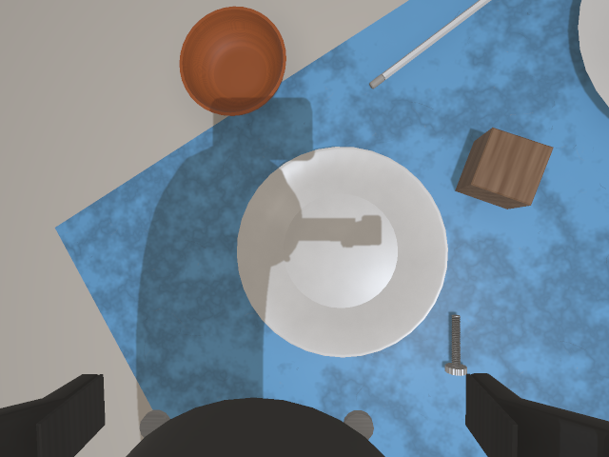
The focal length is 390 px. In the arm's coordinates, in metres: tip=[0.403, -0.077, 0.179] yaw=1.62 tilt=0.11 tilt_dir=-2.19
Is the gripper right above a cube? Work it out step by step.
Cube: at (503, 169)
Where the gripper would land: (328, 285)
Offset right in the image ~ 0.147 m
Offset up in the image ~ 0.102 m
Image right, in the arm's axes = (cos(yaw), sin(yaw)) = (cos(1.62), sin(1.62)) = (-0.049, 0.999)
Image up, in the arm's axes = (-sin(yaw), cos(yaw)) = (-0.999, -0.049)
Move = offset right * image right + offset up * image up = 0.147 * (-0.049, 0.999) + 0.102 * (-0.999, -0.049) = (-0.109, 0.142) m
Target = tip + move = (0.403, -0.077) + (-0.109, 0.142) = (0.294, 0.065) m
Length of the move = sqrt((-0.109)**2 + 0.142**2) = 0.179 m
Lined up (within 0.02 m)? 0.179 >= 0.02, so no
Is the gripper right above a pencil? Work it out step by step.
Pencil: at (427, 43)
Where the gripper would land: (328, 285)
Offset right in the image ~ 0.097 m
Offset up in the image ~ 0.232 m
Image right, in the arm's axes = (cos(yaw), sin(yaw)) = (cos(1.62), sin(1.62)) = (-0.049, 0.999)
Image up, in the arm's axes = (-sin(yaw), cos(yaw)) = (-0.999, -0.049)
Move = offset right * image right + offset up * image up = 0.097 * (-0.049, 0.999) + 0.232 * (-0.999, -0.049) = (-0.237, 0.086) m
Target = tip + move = (0.403, -0.077) + (-0.237, 0.086) = (0.166, 0.009) m
Length of the move = sqrt((-0.237)**2 + 0.086**2) = 0.252 m
Lined up (within 0.02 m)? 0.252 >= 0.02, so no
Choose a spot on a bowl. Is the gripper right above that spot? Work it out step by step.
Bowl: at (232, 61)
Where the gripper would land: (328, 285)
Offset right in the image ~ -0.095 m
Offset up in the image ~ 0.226 m
Image right, in the arm's axes = (cos(yaw), sin(yaw)) = (cos(1.62), sin(1.62)) = (-0.049, 0.999)
Image up, in the arm's axes = (-sin(yaw), cos(yaw)) = (-0.999, -0.049)
Move = offset right * image right + offset up * image up = -0.095 * (-0.049, 0.999) + 0.226 * (-0.999, -0.049) = (-0.221, -0.106) m
Target = tip + move = (0.403, -0.077) + (-0.221, -0.106) = (0.182, -0.183) m
Length of the move = sqrt((-0.221)**2 + (-0.106)**2) = 0.245 m
Lined up (within 0.02 m)? 0.245 >= 0.02, so no
